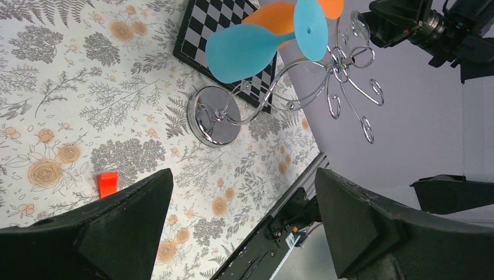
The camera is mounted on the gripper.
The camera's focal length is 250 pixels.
(1) Side offset from my fingertips to the small red block? [inches] Leave out the unit. Count left as positive.
Solution: 8.8
(2) How far away along the pointing direction is the small red block from the gripper fingertips? [inches] Leave out the unit.
Solution: 5.1
